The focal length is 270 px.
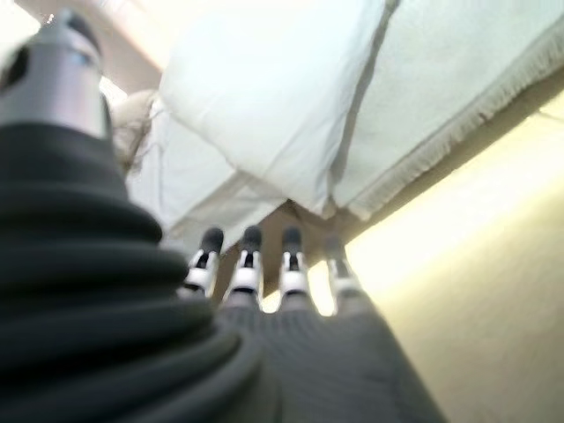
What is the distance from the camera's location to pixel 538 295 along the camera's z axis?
20.63 inches

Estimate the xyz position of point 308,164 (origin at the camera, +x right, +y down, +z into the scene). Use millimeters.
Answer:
(96, -60, 565)

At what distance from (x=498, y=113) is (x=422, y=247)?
32.5 centimetres

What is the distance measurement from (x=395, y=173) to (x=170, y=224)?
22.03 inches

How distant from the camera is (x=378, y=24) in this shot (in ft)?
1.854

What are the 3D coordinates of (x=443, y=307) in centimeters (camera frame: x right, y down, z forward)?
(38.5, 24.4, 59.7)

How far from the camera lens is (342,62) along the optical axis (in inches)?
22.43

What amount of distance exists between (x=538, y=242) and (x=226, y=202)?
0.677 m

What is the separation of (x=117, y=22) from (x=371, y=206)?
2822 millimetres

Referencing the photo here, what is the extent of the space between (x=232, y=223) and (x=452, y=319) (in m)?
0.533

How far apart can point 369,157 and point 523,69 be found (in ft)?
0.940

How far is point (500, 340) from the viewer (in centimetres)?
51.8

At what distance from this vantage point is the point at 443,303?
1.973 ft

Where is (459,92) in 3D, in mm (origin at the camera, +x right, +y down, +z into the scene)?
(365, -186, 523)

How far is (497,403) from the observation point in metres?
0.473

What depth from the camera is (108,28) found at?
2.477 meters

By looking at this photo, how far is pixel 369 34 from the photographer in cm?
56.4

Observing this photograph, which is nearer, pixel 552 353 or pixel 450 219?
pixel 552 353

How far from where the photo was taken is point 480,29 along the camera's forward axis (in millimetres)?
512
